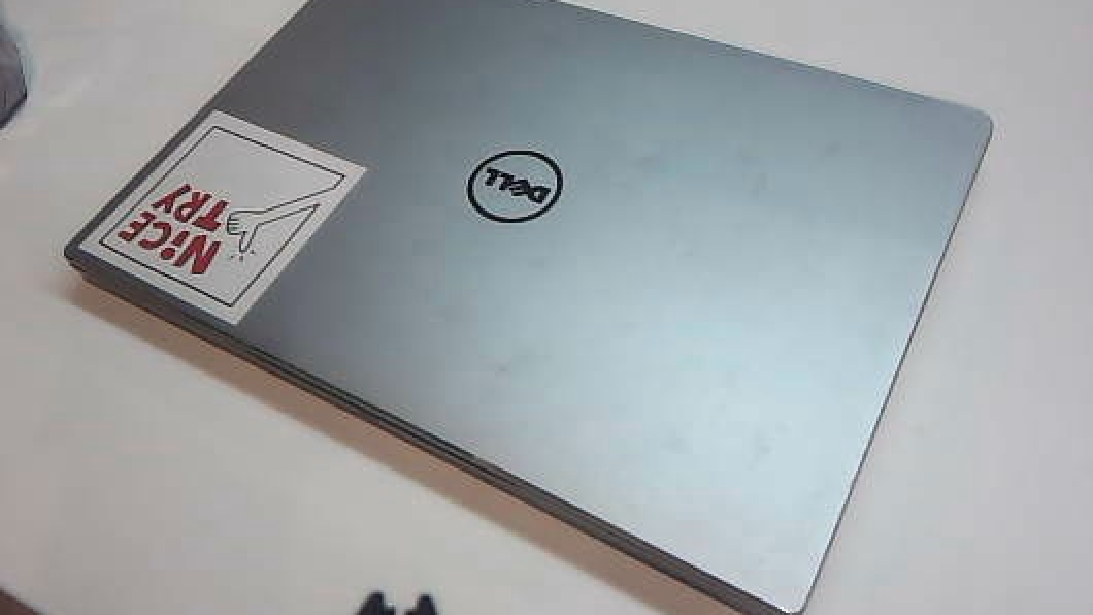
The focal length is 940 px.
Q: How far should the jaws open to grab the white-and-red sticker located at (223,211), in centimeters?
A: 8.9 cm
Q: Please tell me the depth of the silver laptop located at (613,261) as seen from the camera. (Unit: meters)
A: 0.364 m
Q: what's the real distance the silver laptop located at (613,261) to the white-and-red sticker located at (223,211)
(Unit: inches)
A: 6.7 in
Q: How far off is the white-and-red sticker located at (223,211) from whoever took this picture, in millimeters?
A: 406 mm
